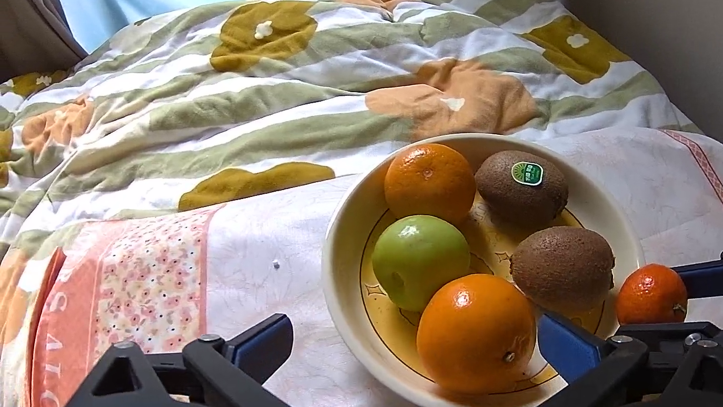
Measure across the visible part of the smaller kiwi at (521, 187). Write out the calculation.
Physical size ~ 4.9 cm
Edge pixels: (510, 222), (532, 154)
Size in the image = sqrt((532 - 510)**2 + (222 - 154)**2) = 71 px
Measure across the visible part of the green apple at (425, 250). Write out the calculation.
Physical size ~ 5.2 cm
Edge pixels: (382, 287), (455, 227)
Size in the image = sqrt((455 - 382)**2 + (287 - 227)**2) = 94 px
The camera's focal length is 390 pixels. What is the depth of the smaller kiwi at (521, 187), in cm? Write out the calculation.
Depth = focal length * physical size / size in the image = 390 * 4.9 / 71 = 26.9 cm
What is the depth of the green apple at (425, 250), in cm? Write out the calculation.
Depth = focal length * physical size / size in the image = 390 * 5.2 / 94 = 21.6 cm
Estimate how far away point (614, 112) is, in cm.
60.0
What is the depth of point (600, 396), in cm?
6.8
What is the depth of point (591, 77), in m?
0.68
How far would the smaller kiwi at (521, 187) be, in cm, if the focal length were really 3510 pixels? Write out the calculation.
Depth = focal length * physical size / size in the image = 3510 * 4.9 / 71 = 242.2 cm
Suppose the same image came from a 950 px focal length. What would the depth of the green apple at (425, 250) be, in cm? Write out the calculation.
Depth = focal length * physical size / size in the image = 950 * 5.2 / 94 = 52.6 cm
